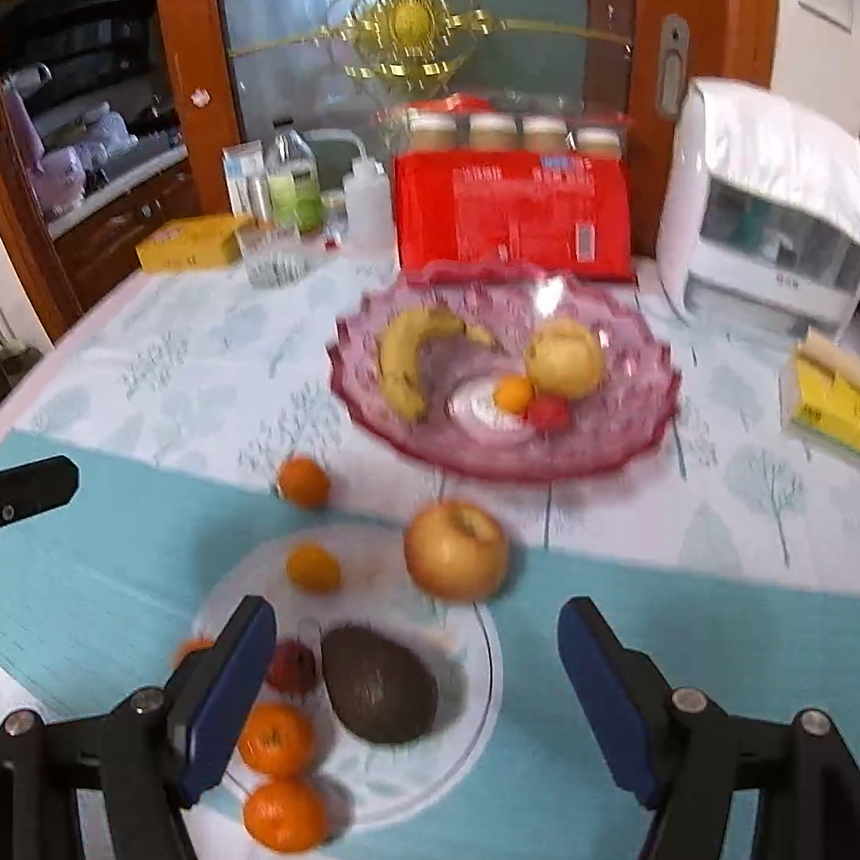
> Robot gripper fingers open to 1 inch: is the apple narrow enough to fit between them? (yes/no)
no
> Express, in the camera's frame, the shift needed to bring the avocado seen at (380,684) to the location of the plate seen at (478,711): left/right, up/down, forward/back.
2.1 inches to the right, 1.4 inches down, 1.3 inches forward
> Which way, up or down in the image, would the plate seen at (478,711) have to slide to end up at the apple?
up
